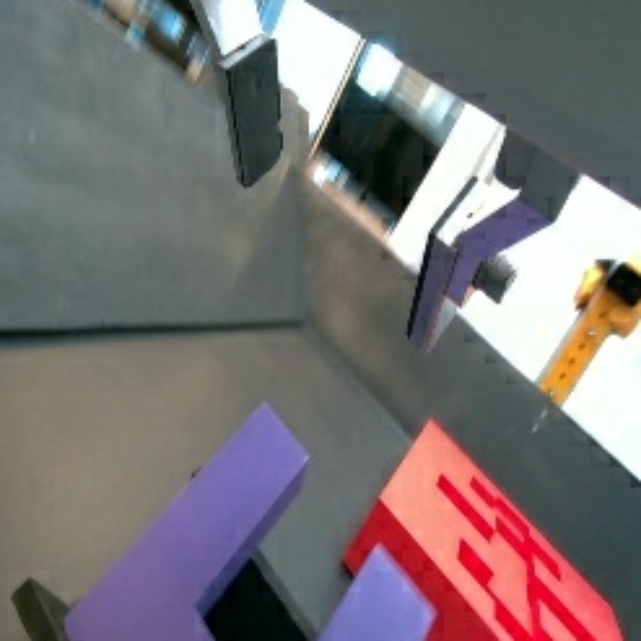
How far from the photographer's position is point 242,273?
1.624 ft

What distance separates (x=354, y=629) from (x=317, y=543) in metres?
0.157

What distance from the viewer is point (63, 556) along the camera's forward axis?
18.7 cm

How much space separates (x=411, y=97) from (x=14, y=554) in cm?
260.9

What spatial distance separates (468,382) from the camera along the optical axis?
56.4cm

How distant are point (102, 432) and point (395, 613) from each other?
0.194m

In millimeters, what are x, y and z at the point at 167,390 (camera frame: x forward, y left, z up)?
(319, 122, -42)

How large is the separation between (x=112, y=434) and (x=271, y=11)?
3502mm

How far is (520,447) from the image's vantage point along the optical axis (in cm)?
53.7

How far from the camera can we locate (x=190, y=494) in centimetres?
16.6

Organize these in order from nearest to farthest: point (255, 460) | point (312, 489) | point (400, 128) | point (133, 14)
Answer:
point (255, 460) → point (312, 489) → point (400, 128) → point (133, 14)

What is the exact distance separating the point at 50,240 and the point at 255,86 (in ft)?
0.726

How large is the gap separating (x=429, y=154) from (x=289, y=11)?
144.7 centimetres

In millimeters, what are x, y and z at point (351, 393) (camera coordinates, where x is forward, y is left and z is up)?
(559, -43, -75)

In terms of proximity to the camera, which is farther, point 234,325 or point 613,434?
point 613,434

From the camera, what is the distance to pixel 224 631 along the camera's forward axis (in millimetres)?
195

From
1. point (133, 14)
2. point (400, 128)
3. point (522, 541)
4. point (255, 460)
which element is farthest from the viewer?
point (133, 14)

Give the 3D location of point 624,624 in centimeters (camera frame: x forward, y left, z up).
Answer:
(48.1, -35.7, -26.8)

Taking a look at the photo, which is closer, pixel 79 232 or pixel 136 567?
pixel 136 567

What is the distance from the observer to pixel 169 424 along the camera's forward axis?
0.966ft

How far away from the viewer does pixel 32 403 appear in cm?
23.2

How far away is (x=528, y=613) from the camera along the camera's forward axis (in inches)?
12.99

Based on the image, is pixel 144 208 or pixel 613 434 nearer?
pixel 144 208
